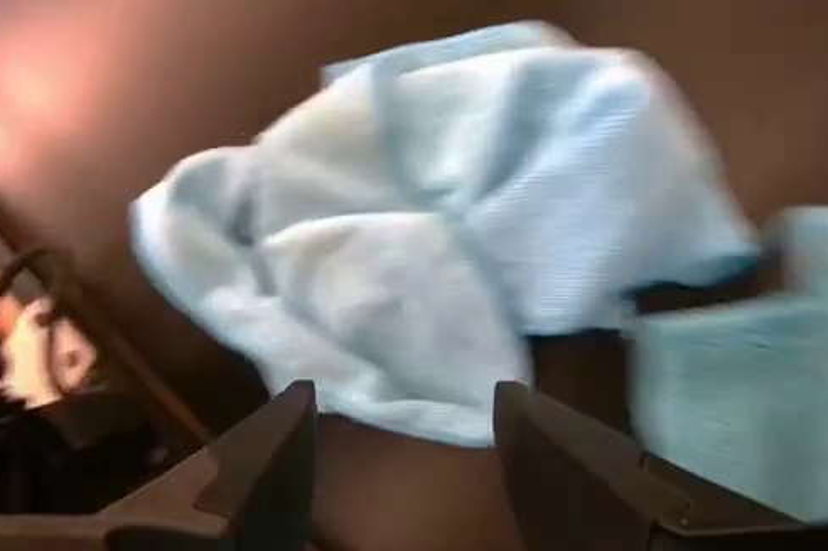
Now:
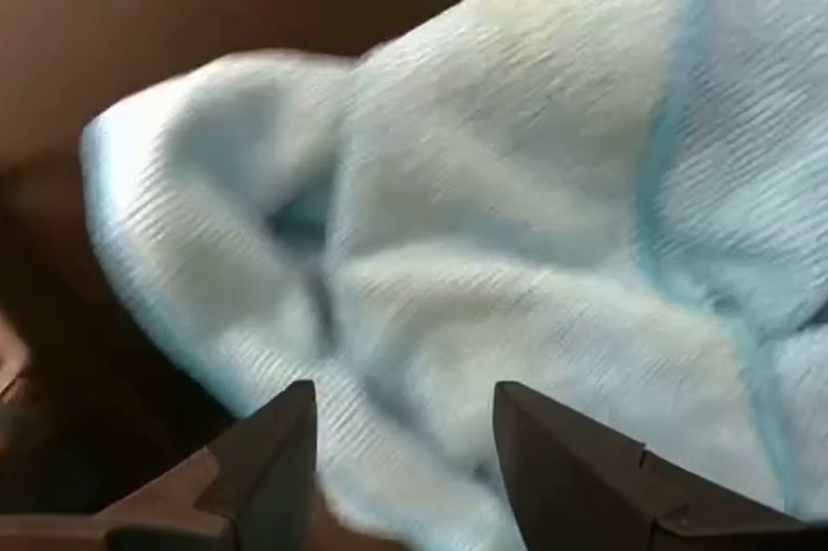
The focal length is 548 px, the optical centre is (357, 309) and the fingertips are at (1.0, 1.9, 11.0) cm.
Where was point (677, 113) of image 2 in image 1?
[392, 128]
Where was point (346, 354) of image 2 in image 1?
[276, 293]
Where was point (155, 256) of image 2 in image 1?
[172, 264]
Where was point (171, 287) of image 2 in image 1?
[180, 276]
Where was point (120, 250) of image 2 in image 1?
[153, 260]
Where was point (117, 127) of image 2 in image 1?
[145, 201]
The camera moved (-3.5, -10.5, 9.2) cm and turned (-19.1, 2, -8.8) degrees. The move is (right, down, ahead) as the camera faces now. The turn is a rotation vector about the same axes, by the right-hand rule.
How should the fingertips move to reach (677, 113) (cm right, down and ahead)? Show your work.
Match in image 1: (392, 128)
Lens distortion: small
Without the rotation = (392, 128) rotated by (19.1, -2, 8.8) degrees = (426, -100)
Shift in x = 426 − 677 = -251 px
Pixels from centre = 426 − 357 = 69 px
Depth = (focal length × move right − pixels from centre × move ahead) / shift = (548 × (-3.5) − 69 × 9.2) / (-251) = (-1918 − 634.8) / (-251) = -2552.8 / (-251) = 10.2 cm
Right of the camera = (x − centre x) × depth / focal length = (677 − 357) × 10.2 / 548 = 6.0 cm
Down from the camera = (y − centre y) × depth / focal length = (113 − 309) × 10.2 / 548 = -3.6 cm
Offset = (right, down, depth) − fingertips = (6.0, -3.6, 10.2) − (1.0, 1.9, 11.0) = (5.0, -5.5, -0.8) cm
Would closing now pinch that exact spot? no
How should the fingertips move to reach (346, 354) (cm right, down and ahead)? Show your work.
Match in image 1: (276, 293)
Lens distortion: small
Without the rotation = (276, 293) rotated by (19.1, -2, 8.8) degrees = (268, 86)
Shift in y = 86 − 354 = -268 px
Pixels from centre = 86 − 309 = -223 px
Depth = (focal length × move down − pixels from centre × move ahead) / shift = (548 × (-10.5) − (-223) × 9.2) / (-268) = (-5754 − (-2051.6)) / (-268) = -3702.4 / (-268) = 13.8 cm
Right of the camera = (x − centre x) × depth / focal length = (346 − 357) × 13.8 / 548 = -0.3 cm
Down from the camera = (y − centre y) × depth / focal length = (354 − 309) × 13.8 / 548 = 1.1 cm
Offset = (right, down, depth) − fingertips = (-0.3, 1.1, 13.8) − (1.0, 1.9, 11.0) = (-1.3, -0.8, 2.8) cm
Would closing now pinch that exact spot? no
